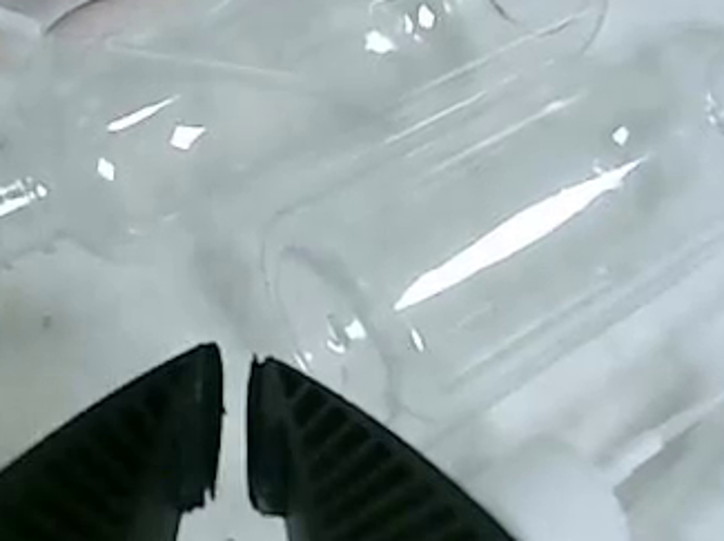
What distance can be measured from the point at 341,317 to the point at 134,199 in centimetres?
4.3

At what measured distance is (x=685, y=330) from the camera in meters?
0.210

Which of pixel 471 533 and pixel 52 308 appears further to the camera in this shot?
pixel 52 308

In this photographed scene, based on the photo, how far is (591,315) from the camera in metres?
0.204

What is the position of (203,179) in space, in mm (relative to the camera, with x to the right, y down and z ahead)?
(-29, -17, 184)

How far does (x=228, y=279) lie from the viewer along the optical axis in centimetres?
18.0

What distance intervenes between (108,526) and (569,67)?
0.156 metres

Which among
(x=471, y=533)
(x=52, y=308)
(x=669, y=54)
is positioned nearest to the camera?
(x=471, y=533)

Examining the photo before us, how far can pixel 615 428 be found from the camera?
0.197m

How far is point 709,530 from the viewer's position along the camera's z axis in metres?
0.198

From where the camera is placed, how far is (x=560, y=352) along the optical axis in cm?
19.9

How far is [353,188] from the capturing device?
0.195m

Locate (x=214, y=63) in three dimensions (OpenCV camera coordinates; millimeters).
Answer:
(-28, -40, 190)

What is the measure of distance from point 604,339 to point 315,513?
0.364 ft

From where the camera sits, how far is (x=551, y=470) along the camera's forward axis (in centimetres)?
18.9

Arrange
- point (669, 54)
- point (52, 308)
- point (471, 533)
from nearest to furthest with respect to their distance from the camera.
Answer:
point (471, 533), point (52, 308), point (669, 54)

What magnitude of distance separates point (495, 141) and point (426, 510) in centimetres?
11.7

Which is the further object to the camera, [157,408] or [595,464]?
[595,464]

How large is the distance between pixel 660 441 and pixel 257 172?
9.4cm

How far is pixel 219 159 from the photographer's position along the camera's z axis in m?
0.186

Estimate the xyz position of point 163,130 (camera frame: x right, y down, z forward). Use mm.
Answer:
(-36, -26, 182)

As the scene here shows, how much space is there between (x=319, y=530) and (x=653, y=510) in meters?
0.111

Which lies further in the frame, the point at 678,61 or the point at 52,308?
the point at 678,61
